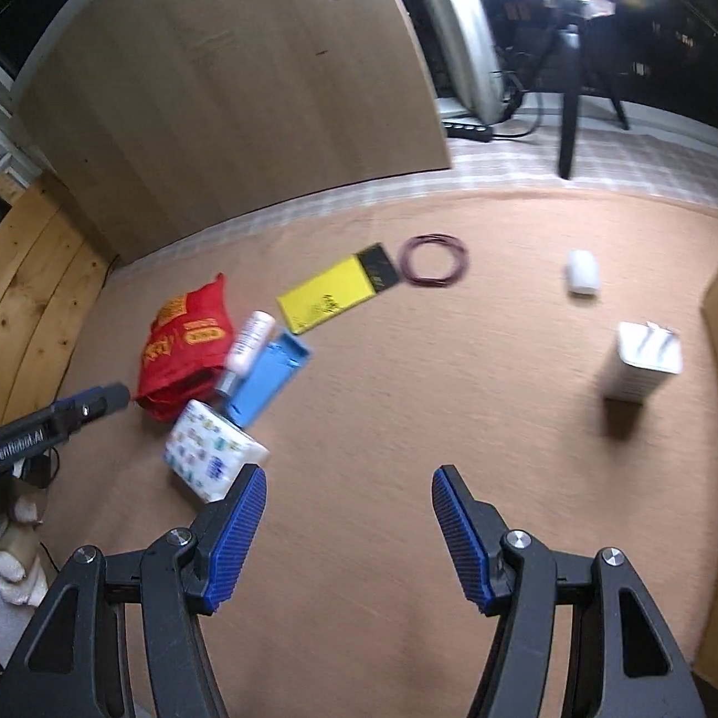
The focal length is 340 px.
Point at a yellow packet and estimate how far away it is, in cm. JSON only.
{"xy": [328, 296], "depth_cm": 26.9}
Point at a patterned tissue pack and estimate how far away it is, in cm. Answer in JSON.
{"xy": [211, 449], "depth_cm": 22.0}
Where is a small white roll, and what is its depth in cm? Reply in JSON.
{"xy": [581, 271], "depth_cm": 18.3}
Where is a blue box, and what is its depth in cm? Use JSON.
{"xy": [268, 381], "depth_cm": 25.4}
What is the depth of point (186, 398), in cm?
25.9
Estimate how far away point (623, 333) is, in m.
0.13
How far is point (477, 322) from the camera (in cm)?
21.1
